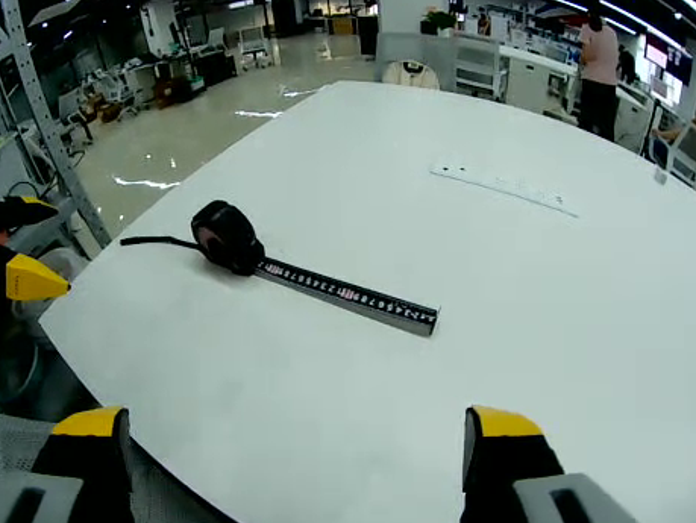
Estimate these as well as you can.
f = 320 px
The spot at x=507, y=159 to the spot at x=472, y=88, how far? (in centimetres) Leave out the unit. -> 262
Now determine: the spot at x=476, y=387 or the spot at x=122, y=91, which is farther from the camera? -> spot at x=122, y=91
What's the depth to the spot at x=546, y=106? (in centimetres) Leave out the unit. -> 263
Measure the spot at x=546, y=106 to the spot at x=122, y=91, straight line. (in centimetres) Leave out the unit. -> 596
